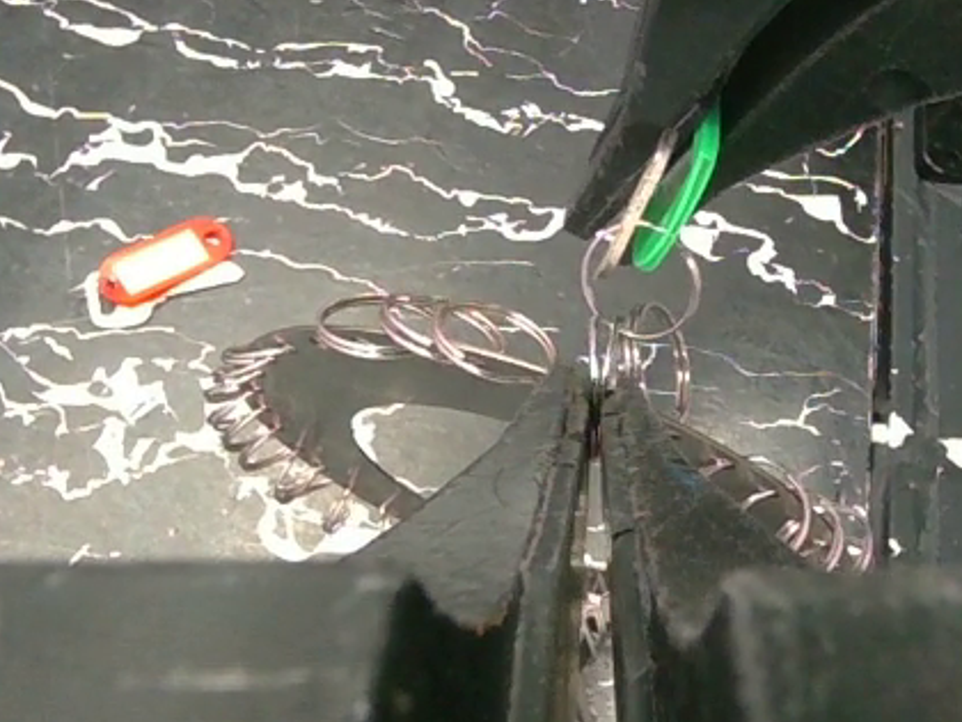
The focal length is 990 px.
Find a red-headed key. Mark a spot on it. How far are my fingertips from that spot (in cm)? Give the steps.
Where the fingertips would meet: pixel (591, 389), depth: about 14.9 cm
Red-headed key: pixel (191, 248), depth: about 37.0 cm
Forward = object depth - fingertip depth = 37.0 - 14.9 = 22.1 cm
Right of the fingertips: about -15.3 cm
Down from the fingertips: about -2.6 cm
Straight-line distance = sqrt(forward^2 + right^2 + down^2) = sqrt(22.1^2 + (-15.3)^2 + (-2.6)^2) = 27.0 cm
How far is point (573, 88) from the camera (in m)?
0.44
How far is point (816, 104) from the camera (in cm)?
13.7
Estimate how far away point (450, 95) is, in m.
0.43
